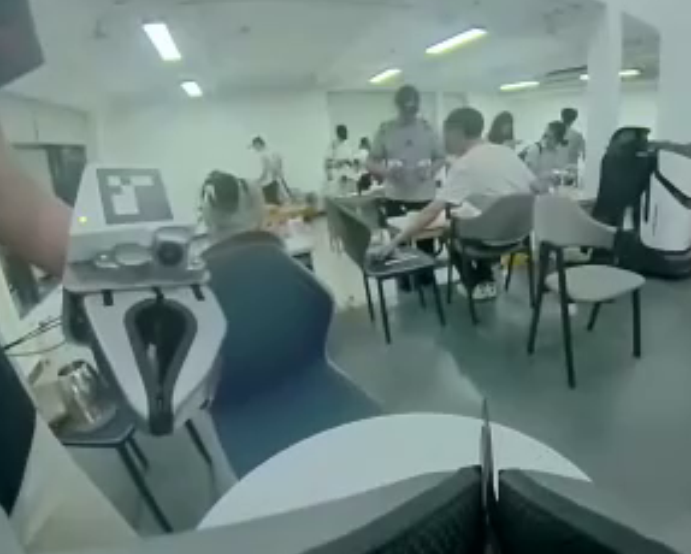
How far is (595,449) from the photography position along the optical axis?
1093 mm

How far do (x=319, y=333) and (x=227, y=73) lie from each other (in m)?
5.70

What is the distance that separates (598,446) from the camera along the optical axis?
110.0 centimetres

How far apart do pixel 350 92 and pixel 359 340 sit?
197.94 inches

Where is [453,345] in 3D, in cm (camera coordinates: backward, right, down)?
(-204.6, 61.4, 40.6)

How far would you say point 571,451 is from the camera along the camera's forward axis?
1.13m

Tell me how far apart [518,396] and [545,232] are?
83.3 centimetres

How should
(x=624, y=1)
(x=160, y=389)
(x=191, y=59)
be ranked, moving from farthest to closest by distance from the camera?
(x=191, y=59), (x=624, y=1), (x=160, y=389)

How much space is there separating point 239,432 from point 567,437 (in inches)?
47.46

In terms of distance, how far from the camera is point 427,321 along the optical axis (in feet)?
7.79

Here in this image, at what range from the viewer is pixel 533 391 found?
1511mm

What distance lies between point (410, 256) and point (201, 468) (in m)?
1.59

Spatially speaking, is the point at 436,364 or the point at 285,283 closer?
the point at 285,283

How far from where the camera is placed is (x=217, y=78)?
551.7 centimetres

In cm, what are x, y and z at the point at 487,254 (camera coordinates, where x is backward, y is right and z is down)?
(-210.6, 85.0, -14.6)

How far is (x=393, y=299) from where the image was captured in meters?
2.80

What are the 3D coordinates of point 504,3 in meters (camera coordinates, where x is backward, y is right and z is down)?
(-3.365, 1.558, -3.202)

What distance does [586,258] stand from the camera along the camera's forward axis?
7.983 feet

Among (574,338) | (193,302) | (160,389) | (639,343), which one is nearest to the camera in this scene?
(160,389)

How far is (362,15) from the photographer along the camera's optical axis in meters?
3.93

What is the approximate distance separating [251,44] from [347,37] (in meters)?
1.27

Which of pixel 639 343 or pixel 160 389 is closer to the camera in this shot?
pixel 160 389
